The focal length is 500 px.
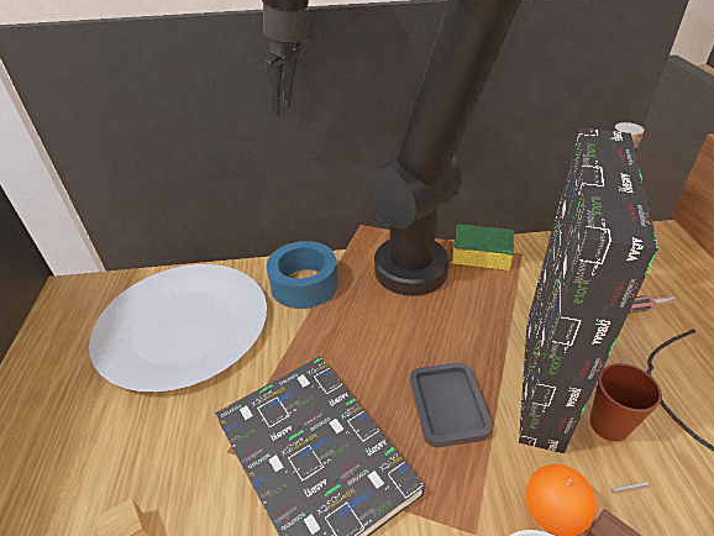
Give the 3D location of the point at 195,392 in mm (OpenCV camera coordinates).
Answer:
(-218, 168, 673)

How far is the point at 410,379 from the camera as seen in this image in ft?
2.15

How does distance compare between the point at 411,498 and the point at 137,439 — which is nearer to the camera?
the point at 411,498

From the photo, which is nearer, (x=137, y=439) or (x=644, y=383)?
(x=644, y=383)

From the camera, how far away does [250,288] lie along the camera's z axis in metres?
0.80

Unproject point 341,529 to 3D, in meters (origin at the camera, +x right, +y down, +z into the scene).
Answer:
(-0.016, 0.268, 0.509)

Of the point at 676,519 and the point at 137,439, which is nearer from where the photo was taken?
the point at 676,519

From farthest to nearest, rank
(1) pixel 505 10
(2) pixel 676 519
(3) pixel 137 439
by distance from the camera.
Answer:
(3) pixel 137 439 > (2) pixel 676 519 > (1) pixel 505 10

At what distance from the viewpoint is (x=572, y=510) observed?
0.48 meters

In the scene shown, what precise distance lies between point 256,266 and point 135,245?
1.250ft

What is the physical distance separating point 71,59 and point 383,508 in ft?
2.76

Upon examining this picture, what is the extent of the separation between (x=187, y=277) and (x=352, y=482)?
0.46 meters

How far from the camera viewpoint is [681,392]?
64.0cm

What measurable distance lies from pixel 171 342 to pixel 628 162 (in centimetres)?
63.3

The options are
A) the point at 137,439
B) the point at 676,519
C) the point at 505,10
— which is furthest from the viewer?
the point at 137,439

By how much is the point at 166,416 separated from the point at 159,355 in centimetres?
10.6

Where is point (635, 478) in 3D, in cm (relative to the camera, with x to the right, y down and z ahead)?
(31.6, 23.9, 55.8)

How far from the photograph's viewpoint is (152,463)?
0.60 metres

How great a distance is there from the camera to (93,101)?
0.88 m

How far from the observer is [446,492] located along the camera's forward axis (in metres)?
0.55

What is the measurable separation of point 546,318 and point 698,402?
0.894 feet

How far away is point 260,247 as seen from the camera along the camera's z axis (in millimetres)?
1125

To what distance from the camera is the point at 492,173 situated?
105.4 centimetres
